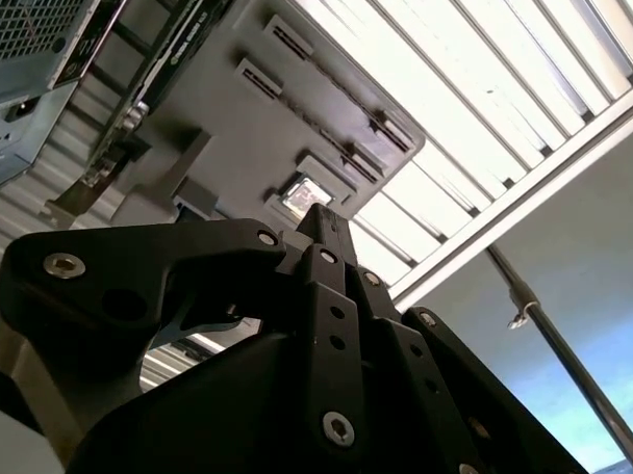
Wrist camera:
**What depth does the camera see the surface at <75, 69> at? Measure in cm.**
29.3 cm

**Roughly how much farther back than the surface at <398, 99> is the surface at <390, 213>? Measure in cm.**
5.7 cm

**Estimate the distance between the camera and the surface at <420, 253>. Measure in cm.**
41.8 cm

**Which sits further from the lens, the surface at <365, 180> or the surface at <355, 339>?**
the surface at <365, 180>

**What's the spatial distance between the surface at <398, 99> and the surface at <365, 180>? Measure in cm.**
7.2 cm

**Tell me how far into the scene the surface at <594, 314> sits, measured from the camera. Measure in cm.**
105.1 cm

